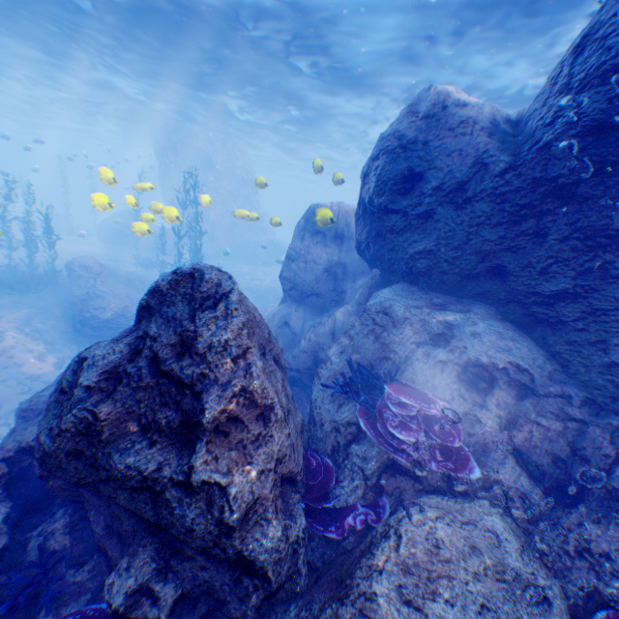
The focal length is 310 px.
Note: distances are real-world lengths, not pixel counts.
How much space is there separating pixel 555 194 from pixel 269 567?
18.0ft

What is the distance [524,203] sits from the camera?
173 inches

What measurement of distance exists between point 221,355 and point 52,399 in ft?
6.05

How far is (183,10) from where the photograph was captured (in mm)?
11914

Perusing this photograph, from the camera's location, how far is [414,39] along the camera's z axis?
1155cm

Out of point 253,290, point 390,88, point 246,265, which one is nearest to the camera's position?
point 390,88

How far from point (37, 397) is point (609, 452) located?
9.27 metres

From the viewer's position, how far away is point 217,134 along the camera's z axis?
105ft

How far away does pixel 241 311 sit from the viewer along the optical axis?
10.3 feet

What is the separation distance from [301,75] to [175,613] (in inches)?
782

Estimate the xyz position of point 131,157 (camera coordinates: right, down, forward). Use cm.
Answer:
(-3841, -3279, 6662)

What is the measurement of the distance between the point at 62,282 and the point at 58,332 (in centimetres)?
595

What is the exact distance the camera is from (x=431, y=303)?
5.73 metres

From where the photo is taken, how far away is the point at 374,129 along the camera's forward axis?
2278 centimetres

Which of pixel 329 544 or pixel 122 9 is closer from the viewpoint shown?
pixel 329 544

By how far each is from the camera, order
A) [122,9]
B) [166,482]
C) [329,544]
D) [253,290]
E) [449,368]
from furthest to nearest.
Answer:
1. [253,290]
2. [122,9]
3. [449,368]
4. [329,544]
5. [166,482]

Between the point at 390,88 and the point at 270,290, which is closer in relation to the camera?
the point at 390,88

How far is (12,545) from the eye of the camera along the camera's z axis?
3.79 m

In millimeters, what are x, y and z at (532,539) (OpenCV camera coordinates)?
(2365, 2437, 3283)

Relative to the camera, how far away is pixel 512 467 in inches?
148

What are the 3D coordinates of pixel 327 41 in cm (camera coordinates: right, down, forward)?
(72, -1086, 1252)

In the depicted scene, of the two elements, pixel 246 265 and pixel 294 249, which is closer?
pixel 294 249

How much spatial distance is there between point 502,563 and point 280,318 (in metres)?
8.76
